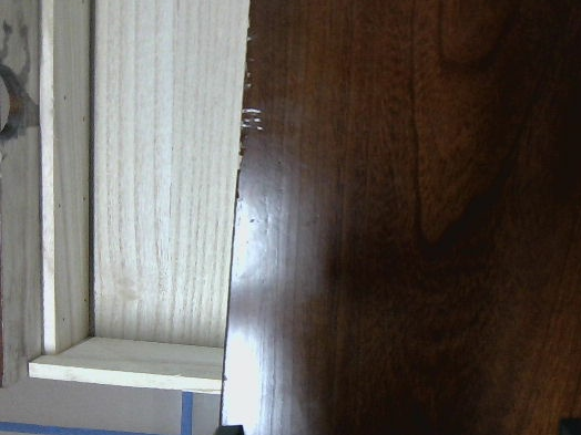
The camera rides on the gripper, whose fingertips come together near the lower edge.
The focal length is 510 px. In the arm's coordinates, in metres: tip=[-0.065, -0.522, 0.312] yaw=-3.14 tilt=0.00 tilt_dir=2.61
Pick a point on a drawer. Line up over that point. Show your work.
Drawer: at (156, 169)
Going straight down, the gripper lands at: (382, 334)
Gap right in the image ≈ -0.145 m
Gap up in the image ≈ 0.093 m
Image right, in the arm's axes = (cos(yaw), sin(yaw)) = (cos(-3.14), sin(-3.14)) = (-1.000, -0.002)
Image up, in the arm's axes = (-sin(yaw), cos(yaw)) = (0.002, -1.000)
Move = gap right × image right + gap up × image up = -0.145 × (-1.000, -0.002) + 0.093 × (0.002, -1.000) = (0.145, -0.093) m
Target = tip + move = (-0.065, -0.522) + (0.145, -0.093) = (0.080, -0.615) m
Distance to move = √(0.145² + (-0.093)²) = 0.172 m
Lined up before the move (within 0.02 m)? 0.172 ≥ 0.02, so no
